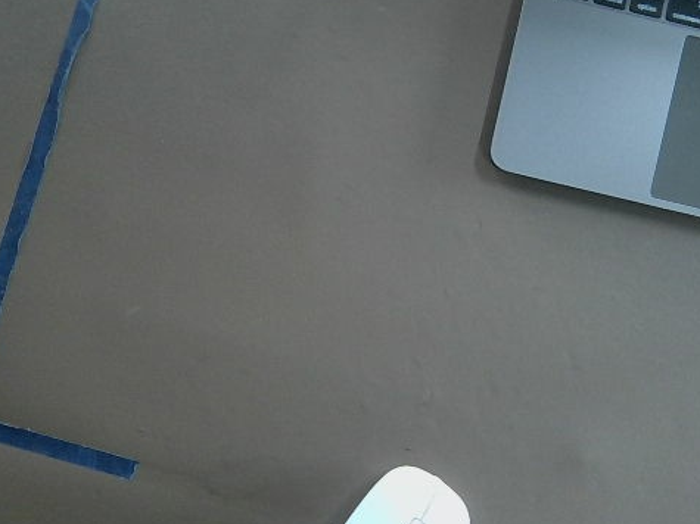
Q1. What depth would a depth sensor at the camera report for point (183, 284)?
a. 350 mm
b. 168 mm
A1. a.

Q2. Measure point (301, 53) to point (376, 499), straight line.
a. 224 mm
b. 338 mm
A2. a.

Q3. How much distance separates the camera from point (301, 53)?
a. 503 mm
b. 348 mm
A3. b.

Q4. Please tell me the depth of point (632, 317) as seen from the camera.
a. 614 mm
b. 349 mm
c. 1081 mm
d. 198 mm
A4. b.

